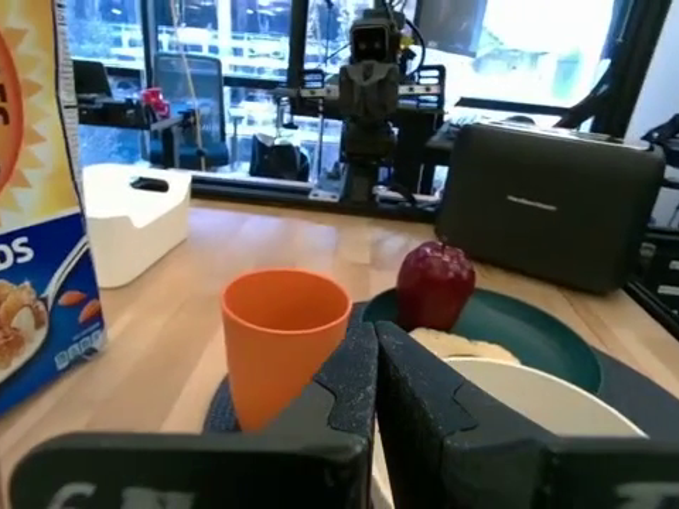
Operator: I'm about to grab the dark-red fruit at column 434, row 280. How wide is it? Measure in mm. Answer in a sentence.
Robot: The dark-red fruit at column 434, row 280 measures 67 mm across.
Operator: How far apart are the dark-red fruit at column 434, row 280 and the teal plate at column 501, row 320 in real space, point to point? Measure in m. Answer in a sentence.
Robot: The segment joining the dark-red fruit at column 434, row 280 and the teal plate at column 501, row 320 has a length of 0.103 m.
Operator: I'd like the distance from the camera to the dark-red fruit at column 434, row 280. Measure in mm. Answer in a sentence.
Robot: Measured from the camera, the dark-red fruit at column 434, row 280 is 389 mm away.
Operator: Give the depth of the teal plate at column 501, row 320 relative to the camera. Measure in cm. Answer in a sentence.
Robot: In this image, the depth of the teal plate at column 501, row 320 is roughly 44.4 cm.
